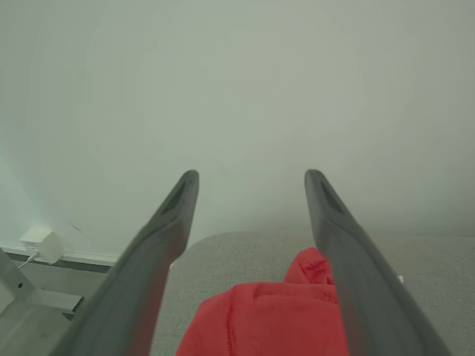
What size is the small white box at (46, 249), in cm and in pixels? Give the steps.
Physical size ≈ 12.0 cm
Edges: (30, 229), (55, 261)
Apparent size = √((55 − 30)² + (261 − 229)²) = 41 px
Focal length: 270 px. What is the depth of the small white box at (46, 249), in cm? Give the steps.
Depth = focal length × physical size / apparent size = 270 × 12.0 / 41 = 79.0 cm
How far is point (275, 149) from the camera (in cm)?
46.5
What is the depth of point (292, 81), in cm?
40.7
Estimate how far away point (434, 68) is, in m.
0.356
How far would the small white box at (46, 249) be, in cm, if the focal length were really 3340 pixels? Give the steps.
Depth = focal length × physical size / apparent size = 3340 × 12.0 / 41 = 977.6 cm
